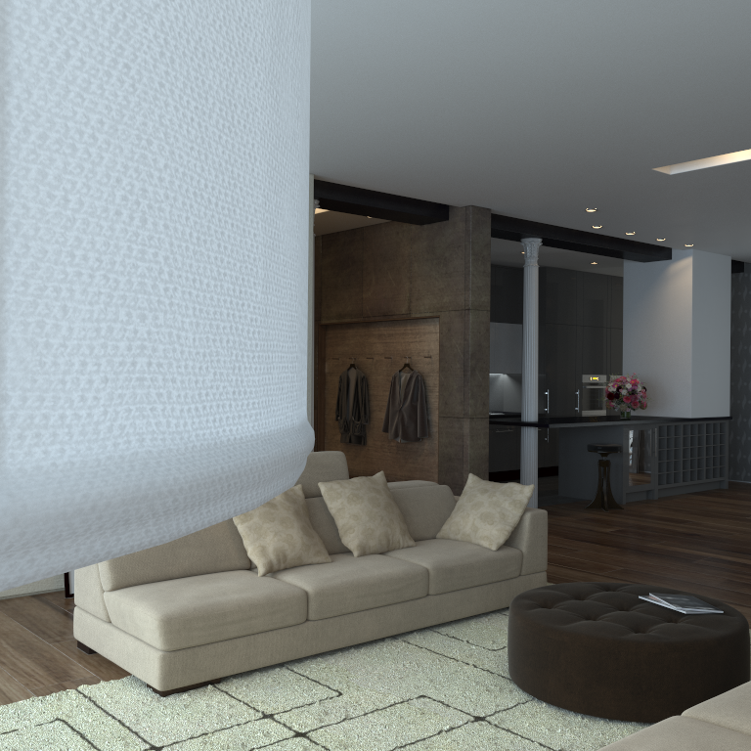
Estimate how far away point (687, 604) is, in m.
3.938
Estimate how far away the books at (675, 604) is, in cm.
395.5
